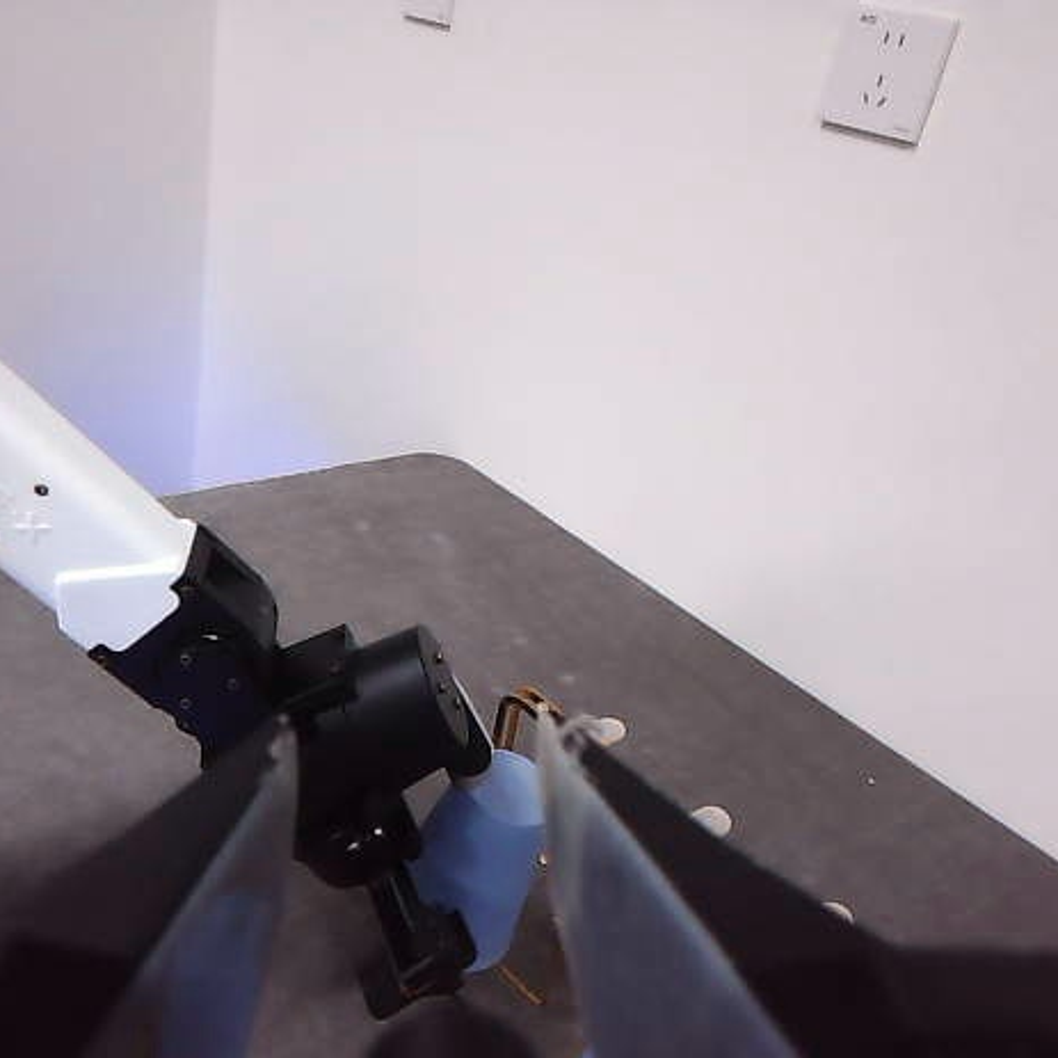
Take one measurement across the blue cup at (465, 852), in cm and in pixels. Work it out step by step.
Actual size ≈ 5.7 cm
Opposite edges: (424, 839), (532, 875)
Size in pixels = √((532 − 424)² + (875 − 839)²) = 114 px
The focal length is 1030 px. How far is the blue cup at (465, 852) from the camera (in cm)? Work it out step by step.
Depth = focal length × actual size / size in pixels = 1030 × 5.7 / 114 = 51.5 cm
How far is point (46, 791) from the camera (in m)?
0.688
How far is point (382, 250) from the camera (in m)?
1.219
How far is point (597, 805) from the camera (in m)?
0.106
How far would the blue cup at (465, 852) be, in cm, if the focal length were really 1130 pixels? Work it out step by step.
Depth = focal length × actual size / size in pixels = 1130 × 5.7 / 114 = 56.5 cm
